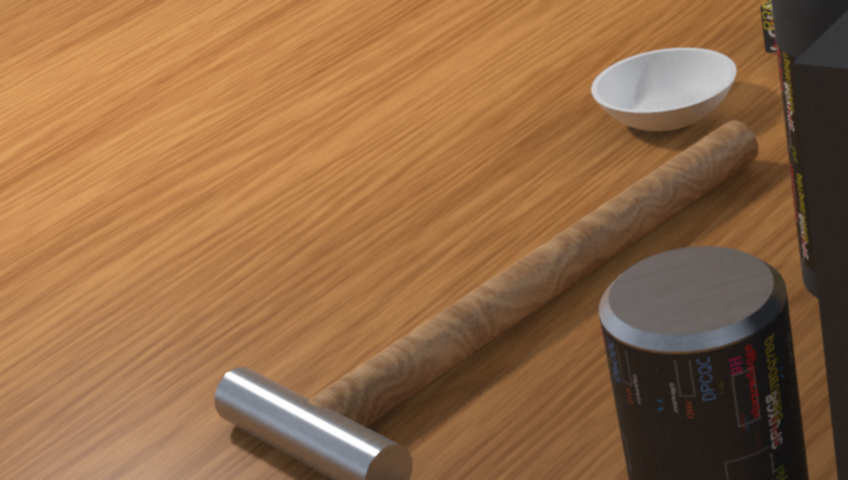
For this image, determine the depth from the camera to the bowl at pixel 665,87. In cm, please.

About 102.8 centimeters

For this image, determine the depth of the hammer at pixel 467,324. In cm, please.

About 81.6 centimeters

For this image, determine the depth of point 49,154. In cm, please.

About 114.0 centimeters

